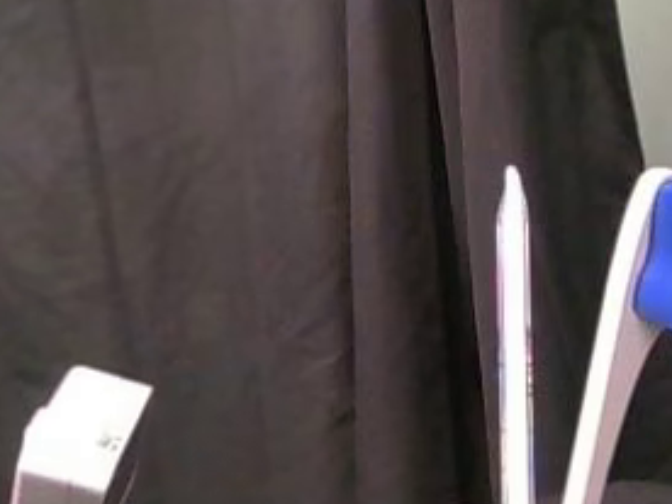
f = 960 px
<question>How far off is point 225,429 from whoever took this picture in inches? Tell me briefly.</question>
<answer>The distance between the lens and point 225,429 is 47.7 in.</answer>
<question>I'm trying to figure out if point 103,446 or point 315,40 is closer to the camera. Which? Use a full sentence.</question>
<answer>From the camera's viewpoint, the closer of point 103,446 and point 315,40 is point 103,446.</answer>
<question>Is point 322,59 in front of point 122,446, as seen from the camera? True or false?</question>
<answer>false</answer>
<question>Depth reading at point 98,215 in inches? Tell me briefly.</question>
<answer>The photo places point 98,215 at a depth of 47.8 in.</answer>
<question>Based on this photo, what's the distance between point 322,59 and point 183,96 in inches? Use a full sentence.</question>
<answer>Point 183,96 lies at a distance from point 322,59 of about 7.5 in.</answer>
